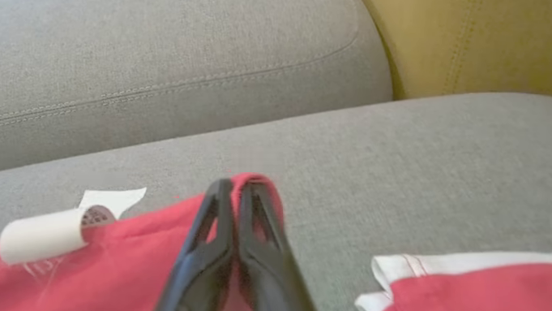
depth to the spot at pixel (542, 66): 14 in
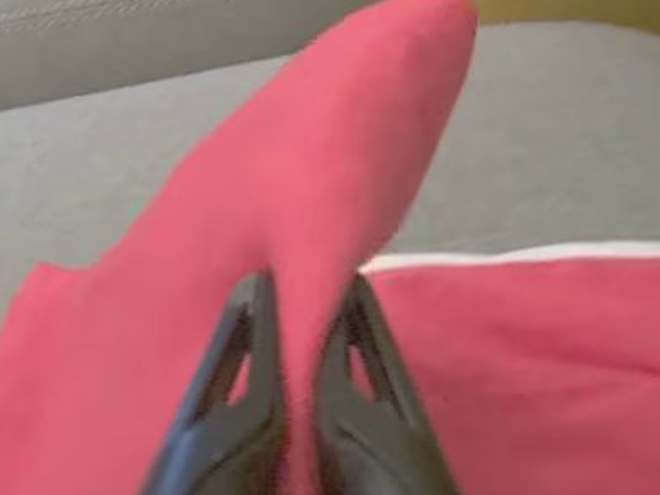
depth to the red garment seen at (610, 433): 8 in
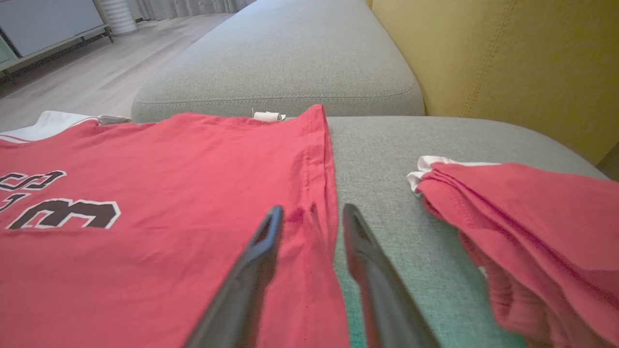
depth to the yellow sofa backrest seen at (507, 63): 12 in
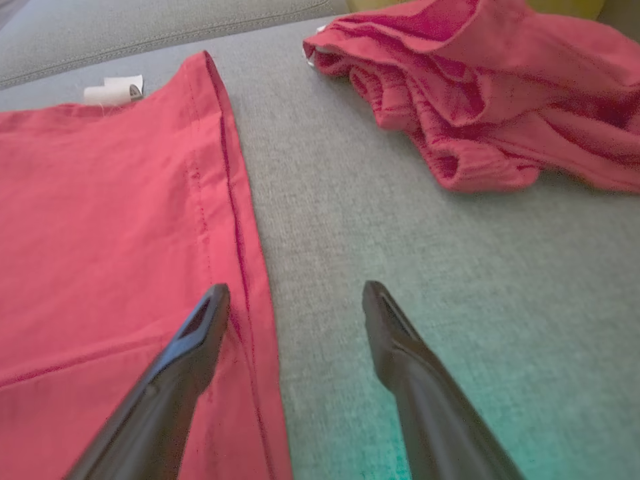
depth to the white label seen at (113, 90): 7 in
